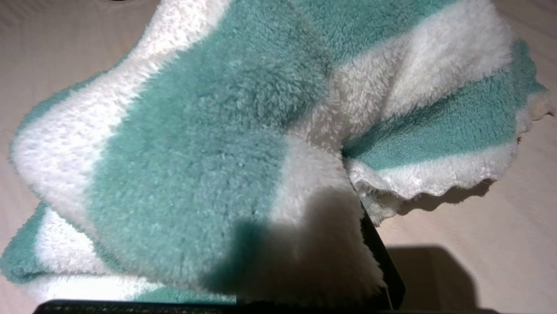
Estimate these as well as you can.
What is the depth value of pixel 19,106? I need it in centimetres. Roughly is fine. 21
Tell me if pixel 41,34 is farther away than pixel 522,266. Yes.
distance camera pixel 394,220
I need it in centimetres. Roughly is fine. 13
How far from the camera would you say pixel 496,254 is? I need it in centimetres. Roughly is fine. 12
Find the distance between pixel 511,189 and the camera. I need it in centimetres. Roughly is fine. 13
